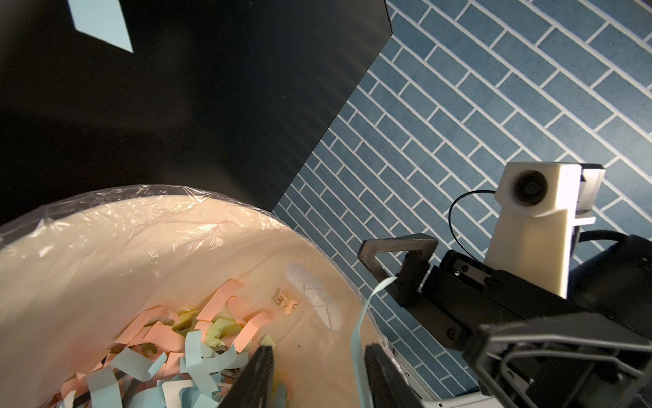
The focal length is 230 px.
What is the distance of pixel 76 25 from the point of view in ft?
0.355

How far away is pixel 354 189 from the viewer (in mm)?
649

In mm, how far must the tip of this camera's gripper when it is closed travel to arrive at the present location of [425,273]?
136

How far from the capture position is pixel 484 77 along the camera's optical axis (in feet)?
1.583

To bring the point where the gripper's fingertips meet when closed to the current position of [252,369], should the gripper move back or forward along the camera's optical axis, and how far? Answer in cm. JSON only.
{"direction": "back", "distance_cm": 1.8}

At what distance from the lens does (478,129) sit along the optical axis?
0.505 metres

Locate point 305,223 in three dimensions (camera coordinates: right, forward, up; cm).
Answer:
(-4.2, 73.9, -1.6)

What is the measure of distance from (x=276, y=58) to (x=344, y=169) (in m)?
0.455

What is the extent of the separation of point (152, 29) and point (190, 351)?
276mm

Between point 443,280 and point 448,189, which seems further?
point 448,189

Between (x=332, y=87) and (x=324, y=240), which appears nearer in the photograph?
(x=332, y=87)

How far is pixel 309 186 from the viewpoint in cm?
70.4

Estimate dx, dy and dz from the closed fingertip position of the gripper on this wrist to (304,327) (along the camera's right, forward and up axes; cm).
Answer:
(-1.7, 18.0, -7.1)

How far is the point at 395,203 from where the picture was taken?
611mm

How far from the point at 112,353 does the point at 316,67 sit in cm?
33.8

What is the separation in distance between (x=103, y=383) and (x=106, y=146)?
20.4 centimetres

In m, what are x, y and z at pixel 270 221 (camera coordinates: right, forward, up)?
(-0.046, 0.218, -0.003)

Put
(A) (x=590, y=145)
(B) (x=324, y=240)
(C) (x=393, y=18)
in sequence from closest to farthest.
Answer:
(A) (x=590, y=145)
(C) (x=393, y=18)
(B) (x=324, y=240)

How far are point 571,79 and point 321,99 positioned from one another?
1.636ft

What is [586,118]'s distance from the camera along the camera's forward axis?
43.3 centimetres

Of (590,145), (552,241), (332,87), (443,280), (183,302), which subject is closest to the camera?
(552,241)

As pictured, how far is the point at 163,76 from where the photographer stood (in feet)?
0.499

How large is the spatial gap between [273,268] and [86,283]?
146 millimetres

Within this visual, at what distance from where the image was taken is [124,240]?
14.6 centimetres

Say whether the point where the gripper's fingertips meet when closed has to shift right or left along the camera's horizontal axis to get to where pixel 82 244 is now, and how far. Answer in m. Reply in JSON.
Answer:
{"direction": "left", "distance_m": 0.130}

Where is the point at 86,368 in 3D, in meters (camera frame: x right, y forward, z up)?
(-0.200, 0.195, -0.119)

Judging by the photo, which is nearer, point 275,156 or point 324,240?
point 275,156
